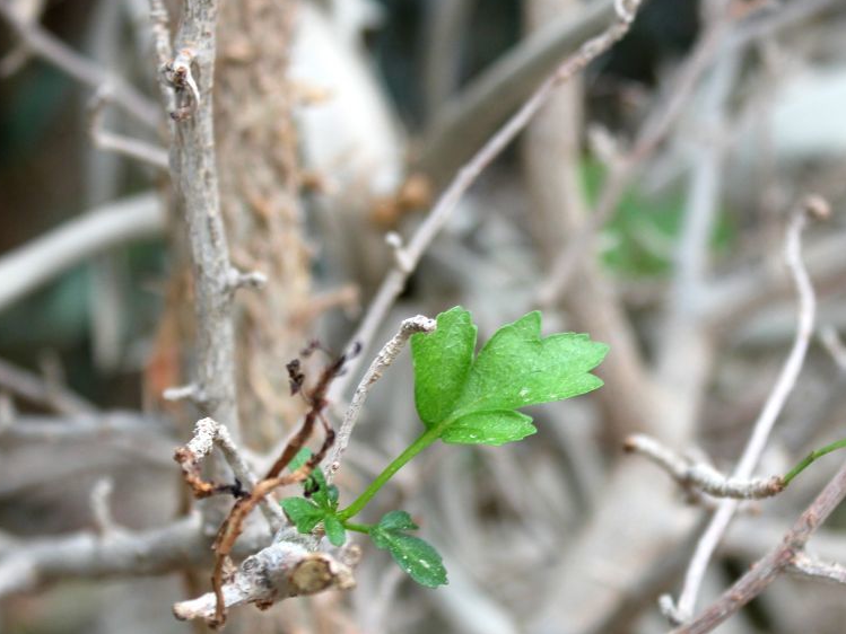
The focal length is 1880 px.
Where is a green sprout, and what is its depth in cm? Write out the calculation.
Position in the image: (458, 417)
Edges: (330, 539), (584, 334)
Apparent size = √((584 − 330)² + (539 − 334)²) = 326 px
Physical size ≈ 3.8 cm
Distance from the camera = focal length × physical size ÷ apparent size = 1880 × 3.8 ÷ 326 = 21.9 cm
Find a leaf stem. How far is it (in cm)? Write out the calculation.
Position in the image: (391, 472)
Edges: (341, 519), (438, 426)
Apparent size = √((438 − 341)² + (519 − 426)²) = 134 px
Physical size ≈ 1.6 cm
Distance from the camera = focal length × physical size ÷ apparent size = 1880 × 1.6 ÷ 134 = 22.4 cm
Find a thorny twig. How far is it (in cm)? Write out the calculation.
Position in the image: (767, 410)
Edges: (682, 621), (827, 204)
Apparent size = √((827 − 682)² + (621 − 204)²) = 441 px
Physical size ≈ 6.7 cm
Distance from the camera = focal length × physical size ÷ apparent size = 1880 × 6.7 ÷ 441 = 28.6 cm
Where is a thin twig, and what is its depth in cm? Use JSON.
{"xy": [494, 149], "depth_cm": 29.6}
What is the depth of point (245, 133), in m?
0.310
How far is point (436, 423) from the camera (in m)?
0.221
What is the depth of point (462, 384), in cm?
22.0
